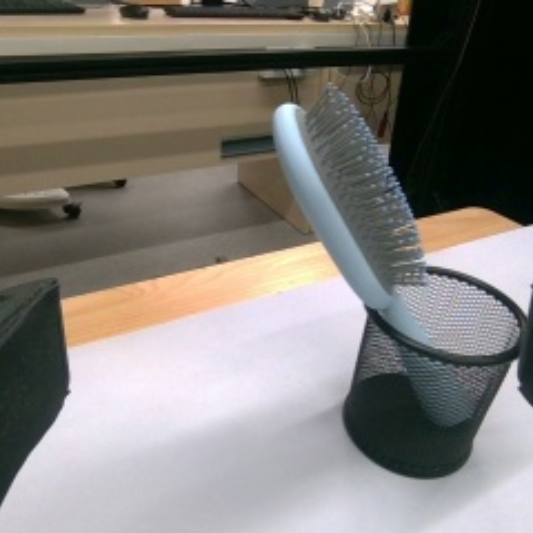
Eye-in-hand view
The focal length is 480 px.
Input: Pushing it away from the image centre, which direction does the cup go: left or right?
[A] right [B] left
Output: A
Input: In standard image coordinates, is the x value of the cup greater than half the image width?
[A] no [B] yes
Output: B
